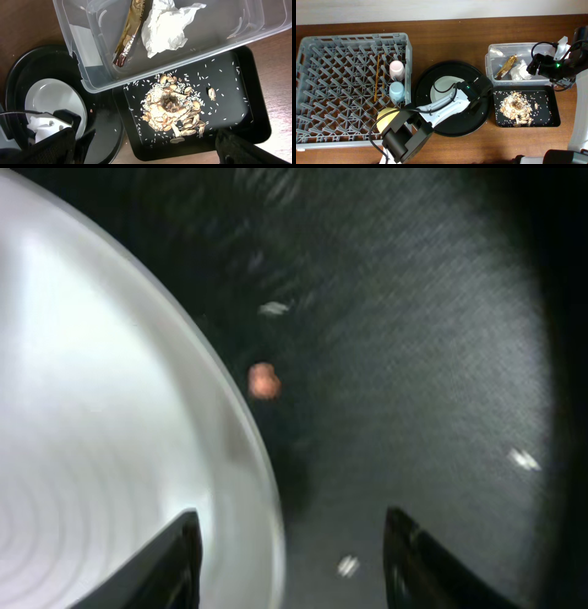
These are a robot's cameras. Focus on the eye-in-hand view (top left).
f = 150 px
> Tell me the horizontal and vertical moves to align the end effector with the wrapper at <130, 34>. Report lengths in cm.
3.1 cm left; 3.4 cm up
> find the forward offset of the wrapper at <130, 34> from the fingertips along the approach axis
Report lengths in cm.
24.3 cm
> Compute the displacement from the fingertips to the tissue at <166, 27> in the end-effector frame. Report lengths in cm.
3.6 cm right; 5.1 cm up; 19.2 cm forward
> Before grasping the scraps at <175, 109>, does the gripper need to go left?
no
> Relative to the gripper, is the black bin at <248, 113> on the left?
no
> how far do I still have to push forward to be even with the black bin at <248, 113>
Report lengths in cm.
17.4 cm
